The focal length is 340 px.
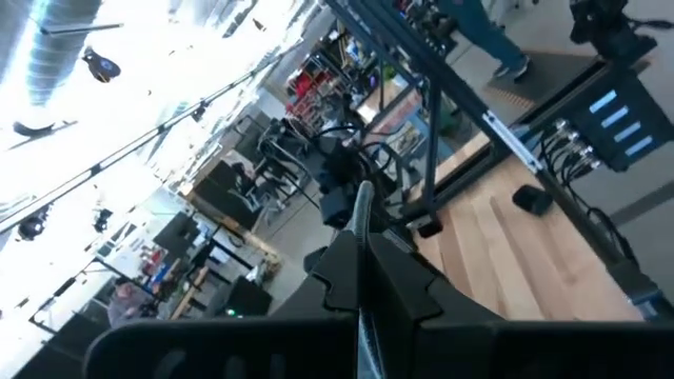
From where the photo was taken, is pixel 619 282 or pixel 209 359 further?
pixel 619 282

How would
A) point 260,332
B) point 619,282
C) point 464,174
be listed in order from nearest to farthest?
point 260,332, point 619,282, point 464,174

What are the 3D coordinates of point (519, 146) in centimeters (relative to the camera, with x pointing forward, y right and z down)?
(65.4, 34.6, -8.8)

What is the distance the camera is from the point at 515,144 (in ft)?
2.16

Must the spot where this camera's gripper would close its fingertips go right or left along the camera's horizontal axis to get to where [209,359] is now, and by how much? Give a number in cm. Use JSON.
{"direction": "left", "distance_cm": 2.4}

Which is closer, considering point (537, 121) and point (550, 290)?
point (550, 290)

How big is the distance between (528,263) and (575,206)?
112 mm

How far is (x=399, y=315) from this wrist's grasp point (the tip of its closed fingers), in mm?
40

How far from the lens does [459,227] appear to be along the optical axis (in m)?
0.72

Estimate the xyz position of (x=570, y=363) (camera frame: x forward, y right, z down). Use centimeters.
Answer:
(3.7, 2.5, 1.9)

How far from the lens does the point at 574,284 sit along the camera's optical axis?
1.449ft

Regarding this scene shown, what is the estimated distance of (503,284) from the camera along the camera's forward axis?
532 millimetres

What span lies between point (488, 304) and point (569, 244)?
14.7 centimetres

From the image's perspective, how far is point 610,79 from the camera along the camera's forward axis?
62.6 cm

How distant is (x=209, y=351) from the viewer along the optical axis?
0.114 ft

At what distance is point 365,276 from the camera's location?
9.2 cm

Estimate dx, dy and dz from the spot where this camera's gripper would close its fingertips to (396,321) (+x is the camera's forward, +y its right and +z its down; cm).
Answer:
(-3.7, 0.2, 0.8)

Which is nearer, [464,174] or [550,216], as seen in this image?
[550,216]

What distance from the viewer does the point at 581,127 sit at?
67.5 centimetres

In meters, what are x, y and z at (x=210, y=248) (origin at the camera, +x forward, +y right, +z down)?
(4.489, -1.713, 0.742)

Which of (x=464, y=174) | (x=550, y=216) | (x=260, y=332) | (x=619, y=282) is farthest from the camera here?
(x=464, y=174)

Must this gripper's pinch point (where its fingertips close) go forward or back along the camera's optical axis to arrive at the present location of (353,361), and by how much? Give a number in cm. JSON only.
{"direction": "back", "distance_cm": 7.4}

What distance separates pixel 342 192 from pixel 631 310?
0.35m

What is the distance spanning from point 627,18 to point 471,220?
448mm

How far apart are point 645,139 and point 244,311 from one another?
3.73 metres

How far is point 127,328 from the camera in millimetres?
34
